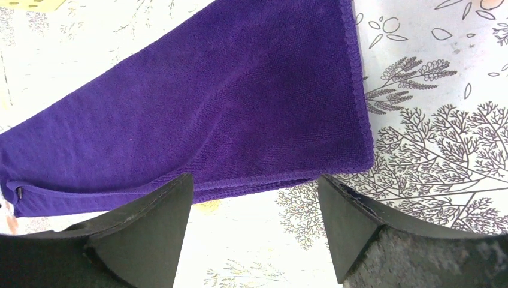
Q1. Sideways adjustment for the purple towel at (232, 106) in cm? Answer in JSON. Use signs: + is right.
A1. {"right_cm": -1.7}

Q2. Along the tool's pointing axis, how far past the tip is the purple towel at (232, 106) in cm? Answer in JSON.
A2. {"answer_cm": 6.4}

